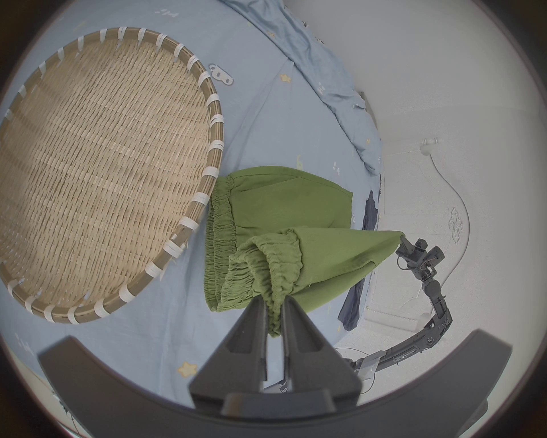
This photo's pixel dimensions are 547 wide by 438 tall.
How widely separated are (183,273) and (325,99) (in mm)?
611

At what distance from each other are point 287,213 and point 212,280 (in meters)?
0.168

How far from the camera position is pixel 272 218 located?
246mm

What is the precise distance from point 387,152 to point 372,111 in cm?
55.5

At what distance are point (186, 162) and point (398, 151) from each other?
1473 mm

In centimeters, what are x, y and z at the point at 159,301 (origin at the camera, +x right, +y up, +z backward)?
(-14.0, -10.1, -13.9)

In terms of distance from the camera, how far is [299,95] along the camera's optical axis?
12.78 inches

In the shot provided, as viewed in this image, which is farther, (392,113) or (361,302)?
(392,113)

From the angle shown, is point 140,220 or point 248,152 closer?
point 140,220

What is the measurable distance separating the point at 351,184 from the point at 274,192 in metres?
0.435

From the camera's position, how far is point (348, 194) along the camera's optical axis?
0.493 metres

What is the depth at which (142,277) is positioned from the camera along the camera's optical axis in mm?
78

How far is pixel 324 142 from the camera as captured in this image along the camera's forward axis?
0.400 meters

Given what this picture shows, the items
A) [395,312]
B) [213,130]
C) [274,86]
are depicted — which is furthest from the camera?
[395,312]

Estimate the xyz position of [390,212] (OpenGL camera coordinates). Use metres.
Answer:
(0.841, 0.049, -0.894)

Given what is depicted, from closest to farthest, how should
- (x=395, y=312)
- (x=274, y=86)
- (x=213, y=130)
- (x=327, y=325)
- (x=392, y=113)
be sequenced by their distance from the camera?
1. (x=213, y=130)
2. (x=274, y=86)
3. (x=327, y=325)
4. (x=395, y=312)
5. (x=392, y=113)

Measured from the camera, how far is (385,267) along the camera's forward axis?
81.0 cm

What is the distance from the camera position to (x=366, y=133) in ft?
1.877

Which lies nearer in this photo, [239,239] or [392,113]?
[239,239]

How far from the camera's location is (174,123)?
0.435 ft

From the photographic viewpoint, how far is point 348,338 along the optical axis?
75.0 centimetres

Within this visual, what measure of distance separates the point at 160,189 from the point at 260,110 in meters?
0.226

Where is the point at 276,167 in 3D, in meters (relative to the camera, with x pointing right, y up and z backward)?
(0.005, 0.089, -0.246)
